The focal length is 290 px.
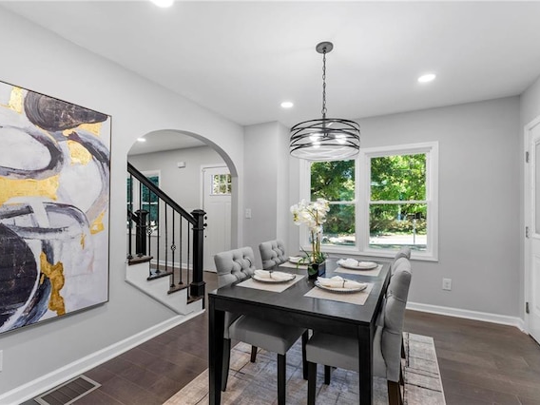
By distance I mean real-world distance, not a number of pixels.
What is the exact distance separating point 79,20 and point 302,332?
108 inches

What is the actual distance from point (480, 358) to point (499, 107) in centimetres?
275

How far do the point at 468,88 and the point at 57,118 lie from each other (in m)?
3.93

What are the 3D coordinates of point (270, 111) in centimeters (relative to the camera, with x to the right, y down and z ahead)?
(0, -122, 390)

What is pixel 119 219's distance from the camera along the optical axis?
2.61 meters

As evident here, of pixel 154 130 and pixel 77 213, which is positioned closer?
pixel 77 213

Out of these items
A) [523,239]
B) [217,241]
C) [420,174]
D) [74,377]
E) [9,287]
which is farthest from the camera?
[217,241]

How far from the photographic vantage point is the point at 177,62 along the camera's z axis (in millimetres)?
2579

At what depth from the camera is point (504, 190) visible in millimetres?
3459

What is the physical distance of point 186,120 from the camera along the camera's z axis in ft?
11.2

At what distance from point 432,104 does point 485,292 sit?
2353 millimetres

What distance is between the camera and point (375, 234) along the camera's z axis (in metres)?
4.20

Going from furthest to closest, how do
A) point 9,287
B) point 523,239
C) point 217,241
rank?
1. point 217,241
2. point 523,239
3. point 9,287

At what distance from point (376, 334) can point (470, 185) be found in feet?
9.15

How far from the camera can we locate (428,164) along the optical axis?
3.91m

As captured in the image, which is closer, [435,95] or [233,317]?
[233,317]

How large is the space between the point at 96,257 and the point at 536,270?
4183 mm

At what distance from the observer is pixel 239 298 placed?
5.80ft

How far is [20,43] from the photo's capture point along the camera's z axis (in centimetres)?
195

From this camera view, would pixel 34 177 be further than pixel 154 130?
No

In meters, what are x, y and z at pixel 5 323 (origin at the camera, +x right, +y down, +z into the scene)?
(-1.73, 0.79, 1.84)

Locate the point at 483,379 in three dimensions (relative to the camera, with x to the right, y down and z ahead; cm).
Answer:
(165, 137, 230)

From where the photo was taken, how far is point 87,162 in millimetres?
2315
